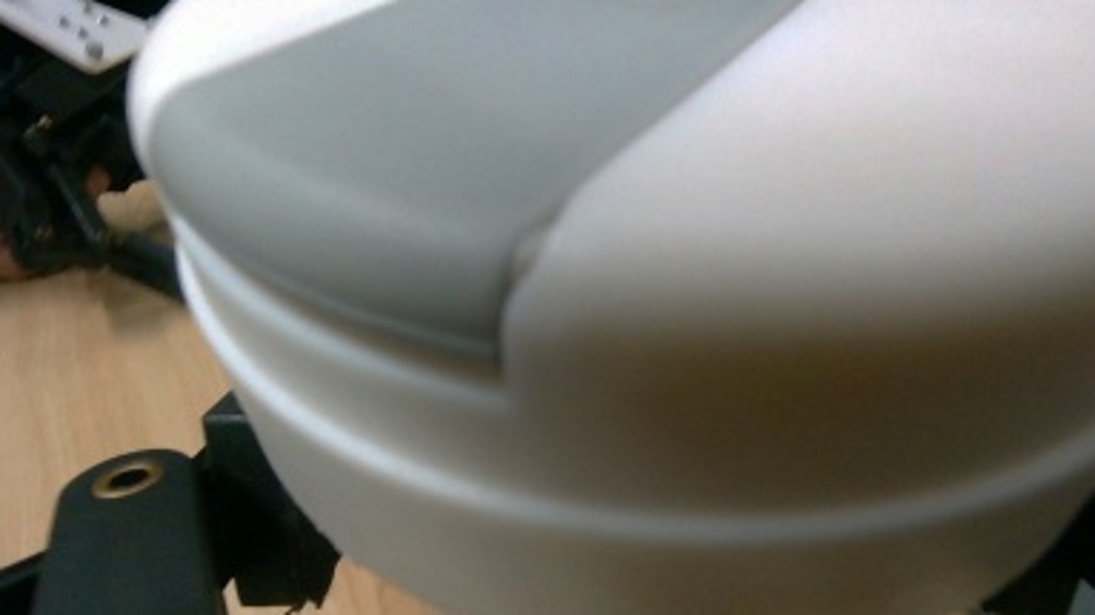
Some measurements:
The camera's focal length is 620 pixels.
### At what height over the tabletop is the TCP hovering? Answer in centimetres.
approximately 10.8 cm

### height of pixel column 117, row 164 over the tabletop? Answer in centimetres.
approximately 5.2 cm

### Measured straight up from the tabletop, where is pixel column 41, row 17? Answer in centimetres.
approximately 12.7 cm

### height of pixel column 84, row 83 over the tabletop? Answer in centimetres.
approximately 9.9 cm

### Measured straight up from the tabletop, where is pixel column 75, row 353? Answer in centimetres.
approximately 0.0 cm

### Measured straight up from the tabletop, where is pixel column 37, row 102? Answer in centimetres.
approximately 9.5 cm

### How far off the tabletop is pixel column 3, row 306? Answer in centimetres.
approximately 0.0 cm

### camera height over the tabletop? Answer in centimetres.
approximately 18.5 cm

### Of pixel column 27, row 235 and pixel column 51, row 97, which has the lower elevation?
pixel column 27, row 235

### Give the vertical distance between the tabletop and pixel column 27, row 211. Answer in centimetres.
approximately 6.3 cm

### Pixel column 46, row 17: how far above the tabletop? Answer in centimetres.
approximately 12.7 cm

